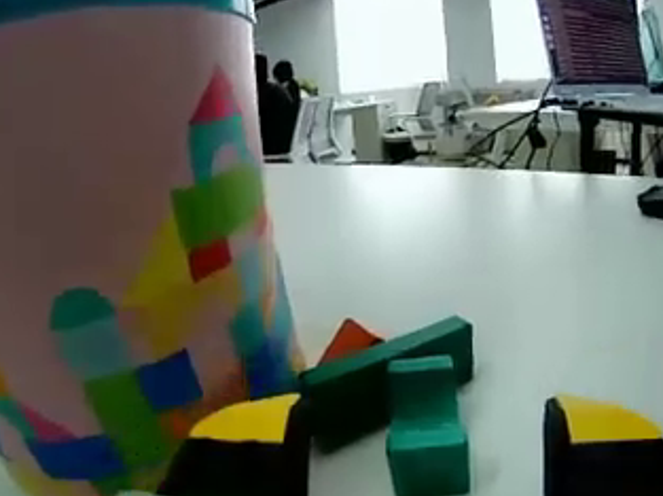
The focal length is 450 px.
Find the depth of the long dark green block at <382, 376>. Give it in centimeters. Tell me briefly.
About 20.2 cm.
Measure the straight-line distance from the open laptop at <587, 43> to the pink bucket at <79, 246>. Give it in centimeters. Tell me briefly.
Approximately 89.5 cm.
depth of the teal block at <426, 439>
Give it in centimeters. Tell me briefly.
Roughly 14.9 cm from the viewpoint.
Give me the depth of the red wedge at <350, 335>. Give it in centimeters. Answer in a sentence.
Its depth is about 23.6 cm.
